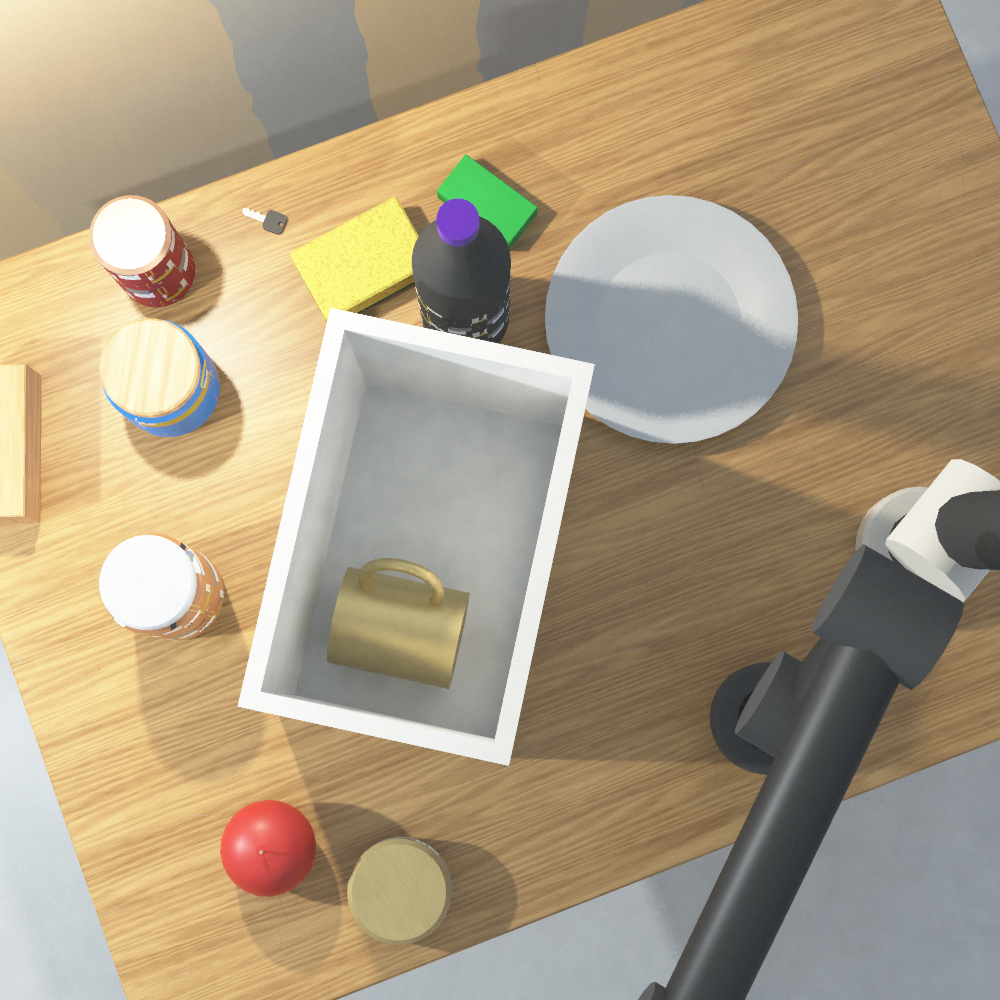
Can you estimate how far the plate at <673, 317> is from the block at <489, 198>? 0.19 m
Calculate the distance from the spot at pixel <159, 347> to the spot at pixel <175, 932>. 0.48 m
What is the depth value of the block at <489, 198>? 1.52 m
